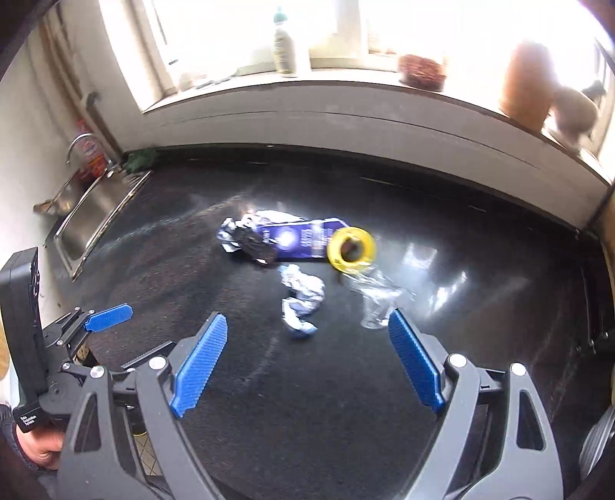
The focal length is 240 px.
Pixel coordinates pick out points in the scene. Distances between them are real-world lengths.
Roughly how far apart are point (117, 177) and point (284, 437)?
0.877 m

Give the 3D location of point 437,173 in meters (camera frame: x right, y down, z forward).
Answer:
(0.214, -0.132, 0.336)

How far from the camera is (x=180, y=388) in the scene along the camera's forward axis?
0.203ft

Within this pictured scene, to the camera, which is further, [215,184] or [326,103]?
[215,184]

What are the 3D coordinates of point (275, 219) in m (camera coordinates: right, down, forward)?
(-0.049, -0.049, 0.342)

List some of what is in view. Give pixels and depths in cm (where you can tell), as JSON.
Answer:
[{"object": "white sill", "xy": [346, 75], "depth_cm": 29.4}, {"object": "orange-brown jar", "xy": [526, 84]}, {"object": "sink", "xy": [84, 215]}]

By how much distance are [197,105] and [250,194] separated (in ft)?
0.841

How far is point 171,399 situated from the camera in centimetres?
5.6

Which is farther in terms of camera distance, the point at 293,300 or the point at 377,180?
the point at 377,180

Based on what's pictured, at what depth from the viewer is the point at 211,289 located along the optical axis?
0.316 m

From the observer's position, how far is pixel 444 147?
30.1 centimetres

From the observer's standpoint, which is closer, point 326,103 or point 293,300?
point 293,300

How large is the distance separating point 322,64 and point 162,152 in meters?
0.521

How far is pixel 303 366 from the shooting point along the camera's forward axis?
0.803ft

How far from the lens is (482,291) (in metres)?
0.257

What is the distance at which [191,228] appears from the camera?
1.289 feet

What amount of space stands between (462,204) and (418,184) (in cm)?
8.7

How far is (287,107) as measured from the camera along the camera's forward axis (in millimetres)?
355
